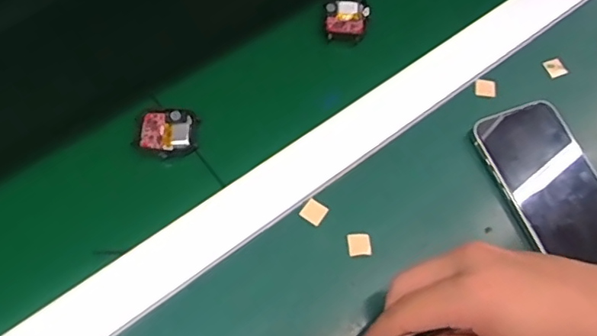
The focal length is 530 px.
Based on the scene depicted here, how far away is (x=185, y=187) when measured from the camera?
1061mm

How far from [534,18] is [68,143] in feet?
2.683

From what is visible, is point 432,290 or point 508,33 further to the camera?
point 508,33

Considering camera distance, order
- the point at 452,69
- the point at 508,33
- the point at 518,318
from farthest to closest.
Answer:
the point at 452,69
the point at 508,33
the point at 518,318

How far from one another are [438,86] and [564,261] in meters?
0.473

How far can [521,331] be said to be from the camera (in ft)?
0.873

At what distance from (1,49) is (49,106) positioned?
126 millimetres

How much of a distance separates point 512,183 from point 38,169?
840 millimetres

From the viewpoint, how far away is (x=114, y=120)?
1.063 meters

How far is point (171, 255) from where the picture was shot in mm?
940

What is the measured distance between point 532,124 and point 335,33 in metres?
0.171

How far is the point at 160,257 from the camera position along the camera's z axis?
0.936 metres

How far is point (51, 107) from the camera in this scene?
39.62 inches

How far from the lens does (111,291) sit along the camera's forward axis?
0.906m

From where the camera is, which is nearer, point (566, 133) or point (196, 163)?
point (566, 133)

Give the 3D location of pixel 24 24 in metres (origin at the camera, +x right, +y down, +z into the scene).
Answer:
(-0.482, -0.253, 0.948)

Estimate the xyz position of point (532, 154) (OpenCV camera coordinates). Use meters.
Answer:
(0.174, -0.010, 0.396)

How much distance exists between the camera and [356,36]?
44.2 cm

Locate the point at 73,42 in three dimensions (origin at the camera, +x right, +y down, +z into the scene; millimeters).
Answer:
(-421, -235, 1006)

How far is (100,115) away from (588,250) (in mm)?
920

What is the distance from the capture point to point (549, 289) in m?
0.271

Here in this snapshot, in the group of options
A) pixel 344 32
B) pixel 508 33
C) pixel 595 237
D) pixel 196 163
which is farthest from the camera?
pixel 196 163

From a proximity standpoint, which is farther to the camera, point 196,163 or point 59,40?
point 196,163
